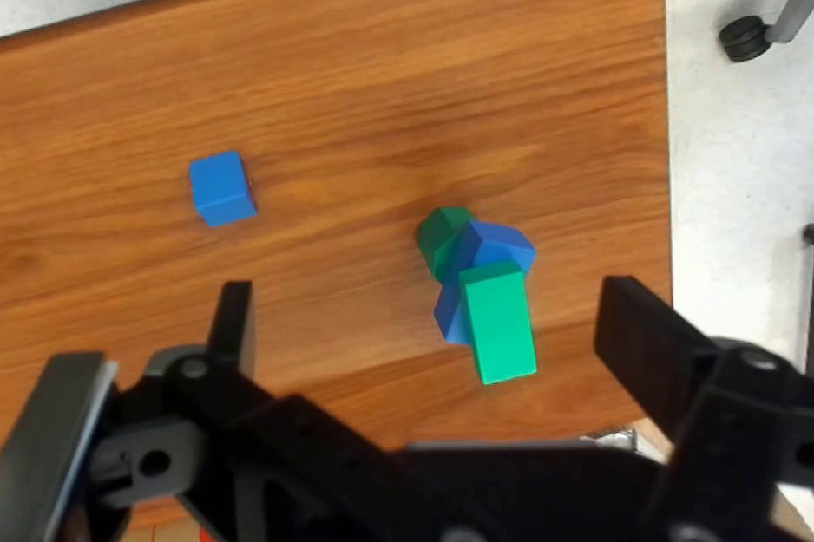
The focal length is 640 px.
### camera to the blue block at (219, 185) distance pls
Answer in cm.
35.5 cm

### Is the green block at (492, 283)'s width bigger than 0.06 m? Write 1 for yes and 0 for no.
0

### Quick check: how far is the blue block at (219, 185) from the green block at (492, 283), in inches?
6.1 in

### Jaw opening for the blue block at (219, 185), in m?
0.031 m

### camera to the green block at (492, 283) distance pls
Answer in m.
0.309 m

